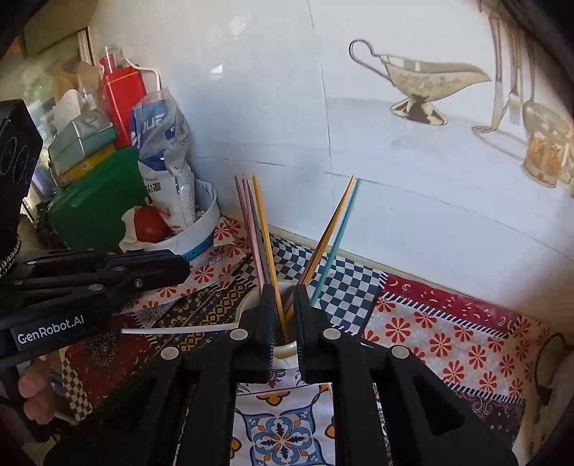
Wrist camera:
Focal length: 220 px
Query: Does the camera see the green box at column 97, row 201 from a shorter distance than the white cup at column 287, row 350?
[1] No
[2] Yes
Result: [1]
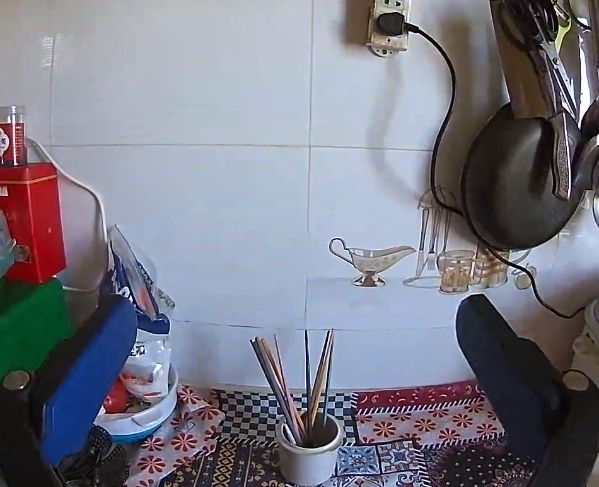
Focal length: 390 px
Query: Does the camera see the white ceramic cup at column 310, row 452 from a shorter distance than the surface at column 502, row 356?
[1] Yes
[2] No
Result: [2]
